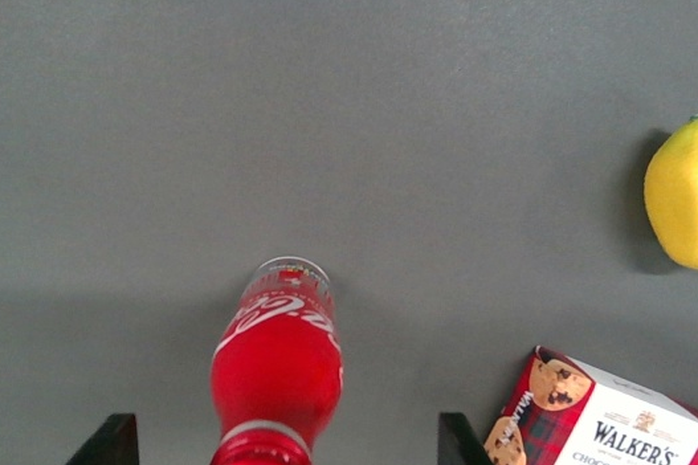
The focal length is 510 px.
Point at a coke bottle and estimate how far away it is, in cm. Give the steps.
Location: (277, 372)
Edge pixels: (214, 403), (334, 410)
Apparent size = sqrt((334 - 214)^2 + (410 - 403)^2) = 120 px
Physical size: about 4.1 cm
Depth = focal length * physical size / apparent size = 510 * 4.1 / 120 = 17.4 cm
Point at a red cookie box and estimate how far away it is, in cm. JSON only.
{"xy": [604, 437], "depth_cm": 28.5}
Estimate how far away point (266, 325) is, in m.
0.189
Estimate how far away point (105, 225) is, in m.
0.293
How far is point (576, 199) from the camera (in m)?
0.300
